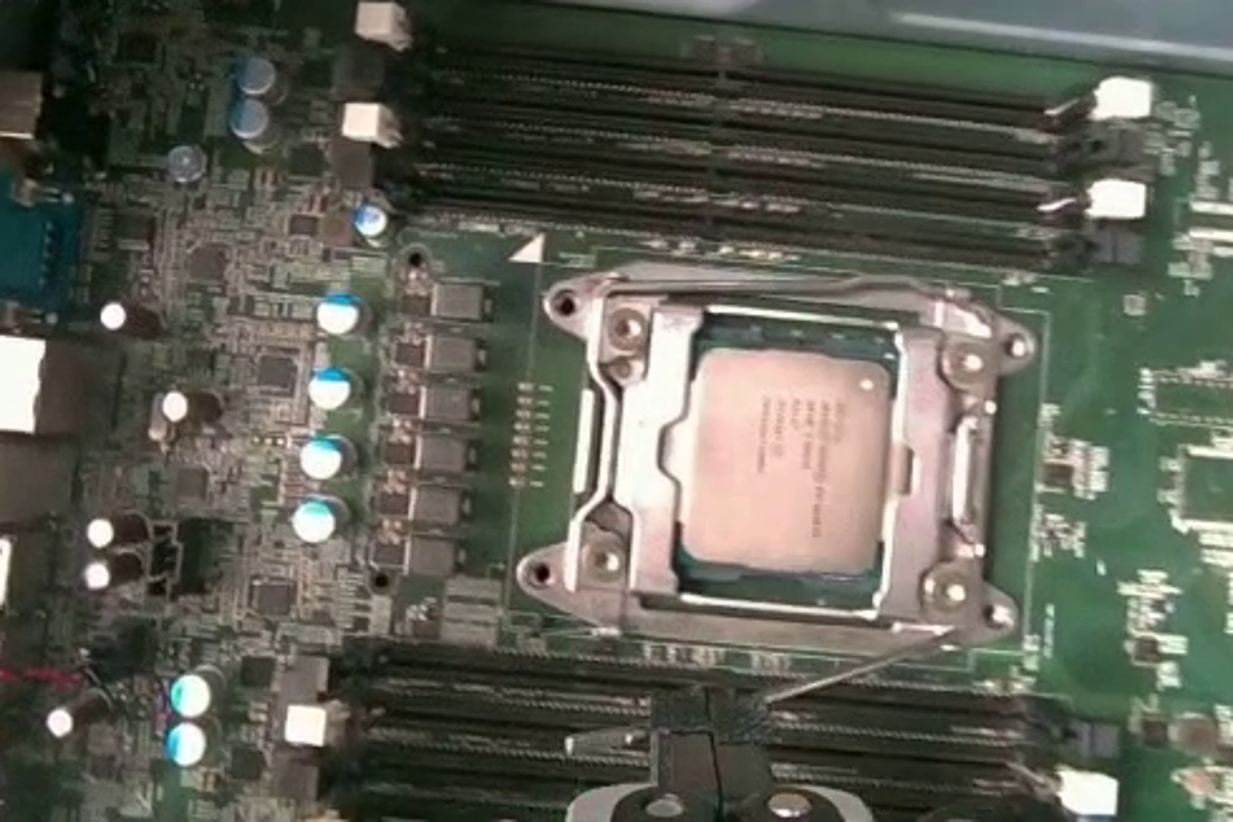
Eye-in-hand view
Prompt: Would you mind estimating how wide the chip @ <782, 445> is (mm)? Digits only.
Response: 43

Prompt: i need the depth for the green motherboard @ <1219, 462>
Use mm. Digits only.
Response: 214

